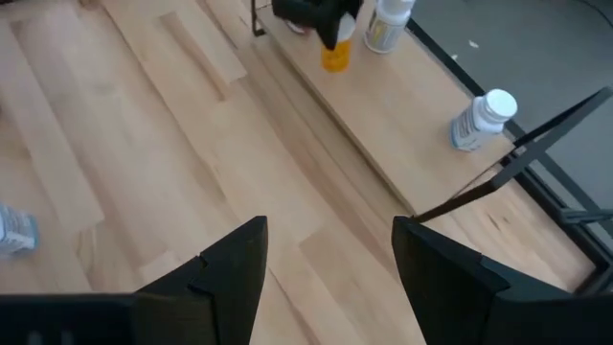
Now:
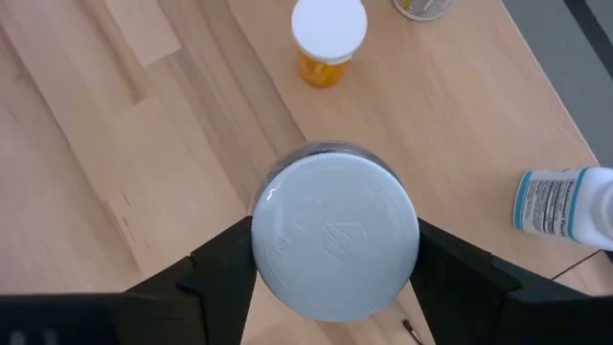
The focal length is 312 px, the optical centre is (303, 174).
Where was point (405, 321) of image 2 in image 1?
hidden
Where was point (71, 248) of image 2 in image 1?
[178, 187]
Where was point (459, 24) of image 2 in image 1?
[402, 54]
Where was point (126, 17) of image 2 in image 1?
[215, 59]
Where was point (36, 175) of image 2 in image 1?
[156, 144]
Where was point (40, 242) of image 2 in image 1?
[157, 185]
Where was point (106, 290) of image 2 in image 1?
[203, 214]
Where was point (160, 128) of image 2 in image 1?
[237, 116]
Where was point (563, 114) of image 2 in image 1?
[464, 93]
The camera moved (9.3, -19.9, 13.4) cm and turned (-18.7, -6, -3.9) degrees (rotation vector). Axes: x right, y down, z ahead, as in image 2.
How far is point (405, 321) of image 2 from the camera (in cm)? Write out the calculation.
Match in image 1: hidden, so can't triangulate
Depth ≈ 28.5 cm
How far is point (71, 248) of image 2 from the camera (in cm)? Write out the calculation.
Match in image 1: (178, 187)
Lens distortion: small
Corrected for the turn = (178, 187) rotated by (18.7, 6, 3.9) degrees = (213, 76)
Shift in y = 76 - 248 = -172 px
Pixels from centre = 76 - 174 = -98 px
Depth = (focal length × move down - pixels from centre × move ahead) / shift = (312 × (-19.9) - (-98) × 13.4) / (-172) = (-6208.8 - (-1313.2)) / (-172) = -4895.6 / (-172) = 28.5 cm
